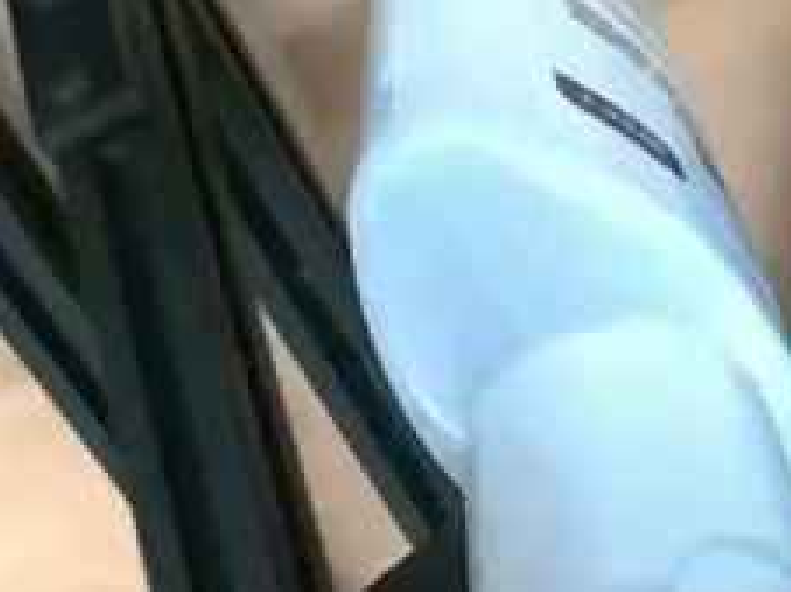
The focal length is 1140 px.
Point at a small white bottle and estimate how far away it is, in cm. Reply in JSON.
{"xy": [554, 243], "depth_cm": 10.3}
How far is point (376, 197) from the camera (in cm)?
10.7
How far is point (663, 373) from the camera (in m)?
0.095
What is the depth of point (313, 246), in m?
0.248
